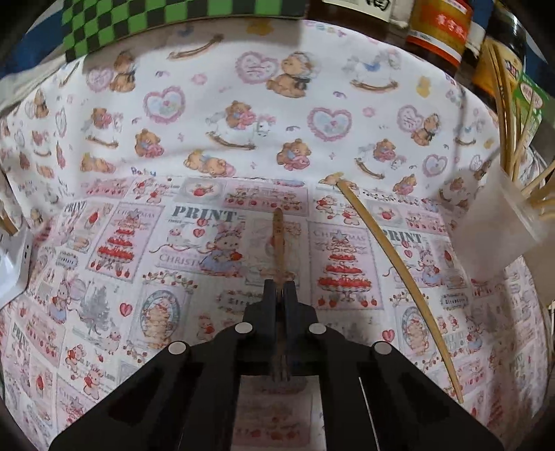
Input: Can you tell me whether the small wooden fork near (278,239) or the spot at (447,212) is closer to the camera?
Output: It looks like the small wooden fork near (278,239) is nearer.
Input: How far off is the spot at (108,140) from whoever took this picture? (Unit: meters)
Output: About 0.140 meters.
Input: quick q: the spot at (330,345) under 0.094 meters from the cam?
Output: Yes
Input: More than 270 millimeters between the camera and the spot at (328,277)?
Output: No
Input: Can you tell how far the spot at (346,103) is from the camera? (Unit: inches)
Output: Depth: 5.3 inches.
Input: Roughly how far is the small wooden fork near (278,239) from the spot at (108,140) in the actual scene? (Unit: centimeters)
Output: About 18.4 centimeters apart.
